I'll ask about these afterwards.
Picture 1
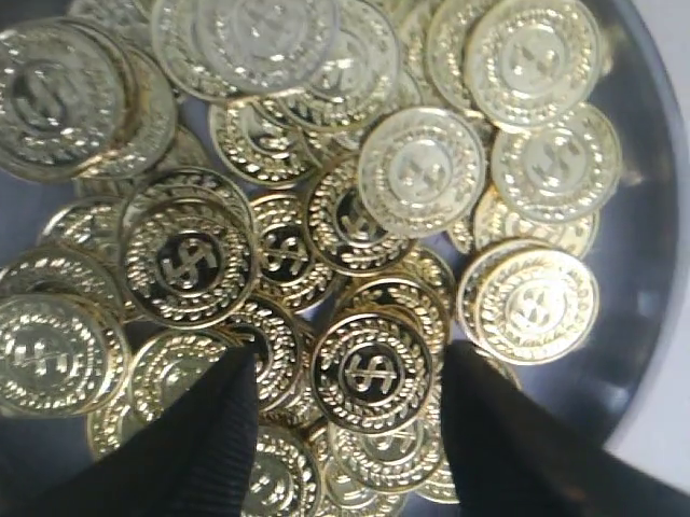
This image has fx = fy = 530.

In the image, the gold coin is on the right.
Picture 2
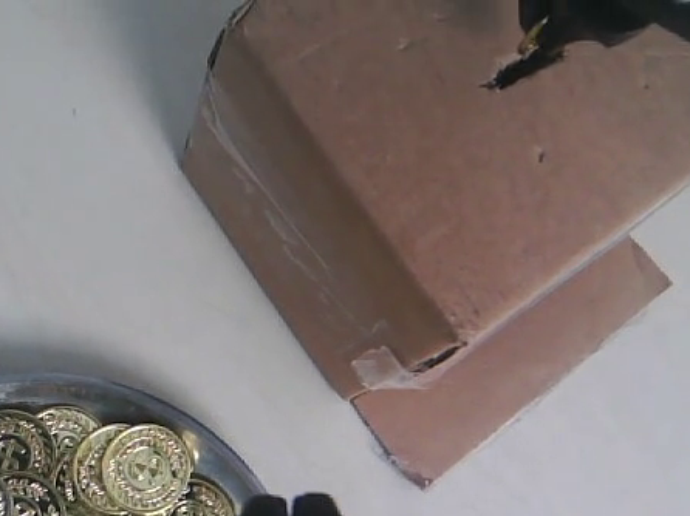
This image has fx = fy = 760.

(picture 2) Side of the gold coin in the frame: left.
